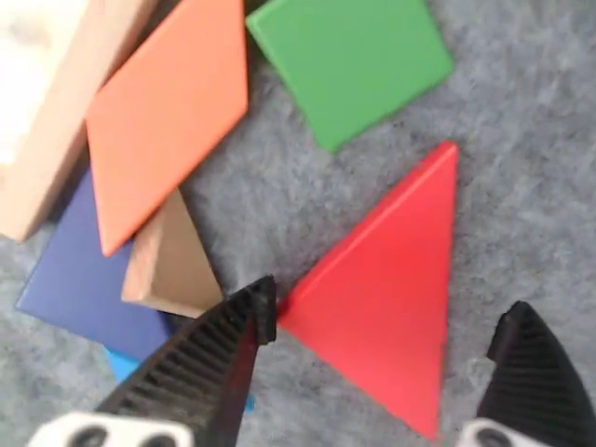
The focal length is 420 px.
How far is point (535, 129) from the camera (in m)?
0.11
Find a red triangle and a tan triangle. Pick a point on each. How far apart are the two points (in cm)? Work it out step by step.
Red triangle: at (382, 270), depth ~ 11.5 cm
Tan triangle: at (169, 270), depth ~ 11.2 cm
Difference across the image ~ 5.7 cm
Depth difference = 11.5 - 11.2 = 0.3 cm
Distance = sqrt(difference across the image**2 + depth difference**2) = sqrt(5.7**2 + 0.3**2) = 5.7 cm
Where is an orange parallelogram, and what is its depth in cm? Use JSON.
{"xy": [169, 130], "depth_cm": 9.8}
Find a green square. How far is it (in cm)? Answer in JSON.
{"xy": [349, 65], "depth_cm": 9.6}
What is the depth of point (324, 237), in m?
0.12
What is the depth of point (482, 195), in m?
0.12
